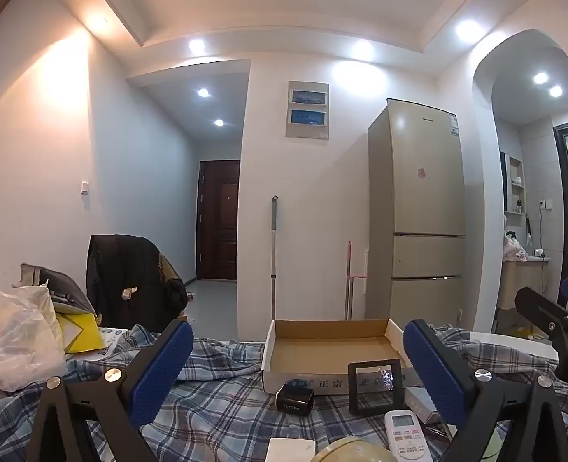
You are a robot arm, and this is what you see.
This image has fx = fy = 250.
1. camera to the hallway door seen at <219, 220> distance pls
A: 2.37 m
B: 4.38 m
B
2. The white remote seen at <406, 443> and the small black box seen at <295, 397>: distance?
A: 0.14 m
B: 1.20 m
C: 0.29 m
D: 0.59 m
A
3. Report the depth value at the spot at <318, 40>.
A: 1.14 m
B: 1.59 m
B
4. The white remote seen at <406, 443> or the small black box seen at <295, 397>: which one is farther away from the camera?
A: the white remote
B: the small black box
B
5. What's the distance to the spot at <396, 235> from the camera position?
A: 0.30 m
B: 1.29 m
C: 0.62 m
B
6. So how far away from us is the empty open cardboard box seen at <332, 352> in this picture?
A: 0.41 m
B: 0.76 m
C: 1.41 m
A
